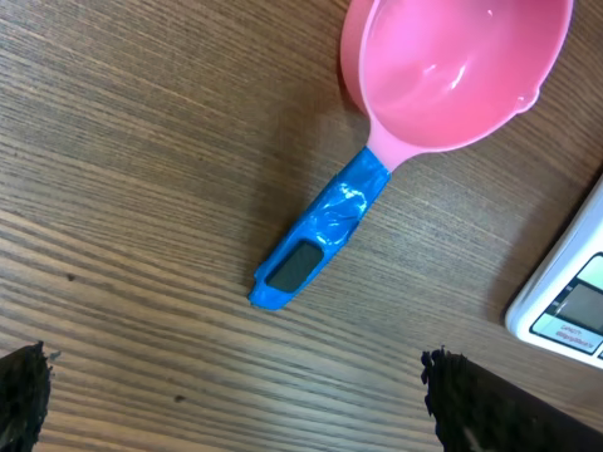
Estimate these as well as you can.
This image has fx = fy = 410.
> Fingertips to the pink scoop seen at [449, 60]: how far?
Approx. 0.149 metres
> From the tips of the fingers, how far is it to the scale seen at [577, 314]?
Approx. 0.230 metres
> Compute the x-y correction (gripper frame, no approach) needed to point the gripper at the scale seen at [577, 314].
Right by 0.187 metres, down by 0.072 metres
